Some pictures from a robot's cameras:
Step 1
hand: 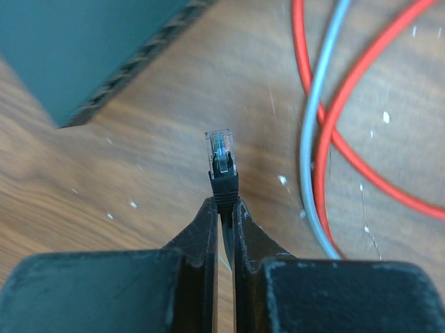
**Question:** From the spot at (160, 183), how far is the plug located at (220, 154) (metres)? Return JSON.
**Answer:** {"result_m": 0.080}

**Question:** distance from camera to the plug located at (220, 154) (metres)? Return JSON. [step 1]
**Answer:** {"result_m": 0.122}

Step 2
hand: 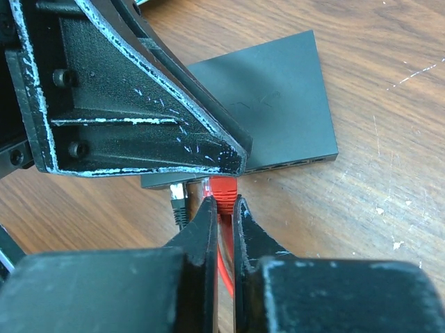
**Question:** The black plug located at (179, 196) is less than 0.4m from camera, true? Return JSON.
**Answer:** {"result": true}

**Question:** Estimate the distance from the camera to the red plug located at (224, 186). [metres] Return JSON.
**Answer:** {"result_m": 0.136}

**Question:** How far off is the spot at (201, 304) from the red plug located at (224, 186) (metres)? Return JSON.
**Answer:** {"result_m": 0.083}

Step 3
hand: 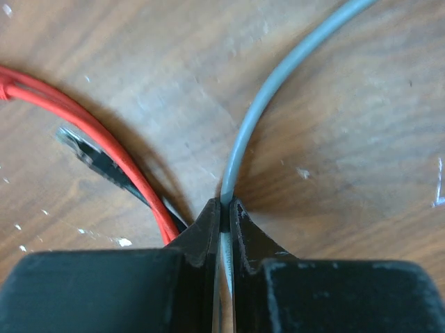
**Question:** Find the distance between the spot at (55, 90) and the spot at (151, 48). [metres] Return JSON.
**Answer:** {"result_m": 0.059}

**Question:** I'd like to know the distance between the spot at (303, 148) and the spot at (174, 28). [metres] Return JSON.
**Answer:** {"result_m": 0.083}

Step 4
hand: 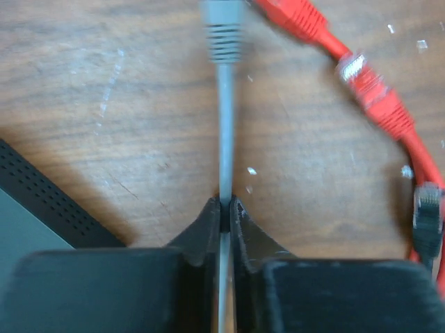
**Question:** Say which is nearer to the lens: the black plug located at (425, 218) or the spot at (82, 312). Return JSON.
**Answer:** {"result": "spot at (82, 312)"}

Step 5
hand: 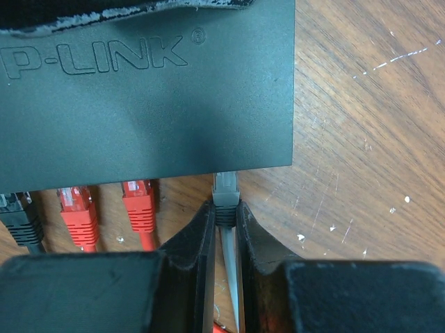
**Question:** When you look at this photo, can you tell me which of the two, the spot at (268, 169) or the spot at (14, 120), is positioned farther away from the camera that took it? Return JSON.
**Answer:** {"result": "spot at (268, 169)"}

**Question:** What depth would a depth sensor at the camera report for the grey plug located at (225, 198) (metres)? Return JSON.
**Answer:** {"result_m": 0.135}

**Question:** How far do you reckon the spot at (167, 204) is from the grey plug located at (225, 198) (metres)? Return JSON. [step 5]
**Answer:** {"result_m": 0.035}

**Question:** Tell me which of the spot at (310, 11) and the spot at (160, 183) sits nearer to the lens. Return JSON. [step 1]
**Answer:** {"result": "spot at (310, 11)"}

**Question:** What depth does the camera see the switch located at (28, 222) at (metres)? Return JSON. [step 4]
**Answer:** {"result_m": 0.131}

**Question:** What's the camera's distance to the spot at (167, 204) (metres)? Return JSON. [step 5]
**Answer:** {"result_m": 0.149}

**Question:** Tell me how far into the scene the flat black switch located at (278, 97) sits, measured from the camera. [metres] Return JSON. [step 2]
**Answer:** {"result_m": 0.208}

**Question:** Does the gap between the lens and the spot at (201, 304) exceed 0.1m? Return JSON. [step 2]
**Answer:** {"result": false}

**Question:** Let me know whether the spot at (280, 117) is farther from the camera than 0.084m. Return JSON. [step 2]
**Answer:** {"result": true}

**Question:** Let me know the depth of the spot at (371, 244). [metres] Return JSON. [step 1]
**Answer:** {"result_m": 0.172}

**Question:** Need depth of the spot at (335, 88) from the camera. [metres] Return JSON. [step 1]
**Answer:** {"result_m": 0.152}

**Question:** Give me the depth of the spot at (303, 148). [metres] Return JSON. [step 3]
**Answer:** {"result_m": 0.133}

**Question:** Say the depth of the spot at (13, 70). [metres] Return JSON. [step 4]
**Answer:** {"result_m": 0.132}

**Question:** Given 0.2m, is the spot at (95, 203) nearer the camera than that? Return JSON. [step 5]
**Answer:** {"result": true}

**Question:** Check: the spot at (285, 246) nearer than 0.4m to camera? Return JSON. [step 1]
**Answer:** {"result": true}

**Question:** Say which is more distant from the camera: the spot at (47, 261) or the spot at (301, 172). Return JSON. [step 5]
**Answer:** {"result": "spot at (301, 172)"}

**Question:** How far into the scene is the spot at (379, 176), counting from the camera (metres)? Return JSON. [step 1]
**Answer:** {"result_m": 0.157}

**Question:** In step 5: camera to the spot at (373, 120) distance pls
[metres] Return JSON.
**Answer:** {"result_m": 0.142}

